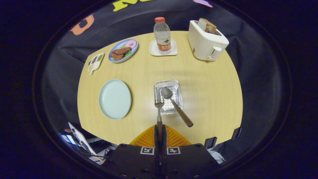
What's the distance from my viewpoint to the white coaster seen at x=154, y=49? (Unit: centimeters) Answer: 36.2
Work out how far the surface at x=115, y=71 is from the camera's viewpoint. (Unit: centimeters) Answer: 37.4
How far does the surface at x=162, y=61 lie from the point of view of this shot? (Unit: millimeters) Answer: 349
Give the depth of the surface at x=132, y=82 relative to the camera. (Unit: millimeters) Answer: 350
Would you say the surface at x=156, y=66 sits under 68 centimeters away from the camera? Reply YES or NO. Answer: YES
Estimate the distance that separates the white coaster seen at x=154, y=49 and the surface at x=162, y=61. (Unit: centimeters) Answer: 9.9
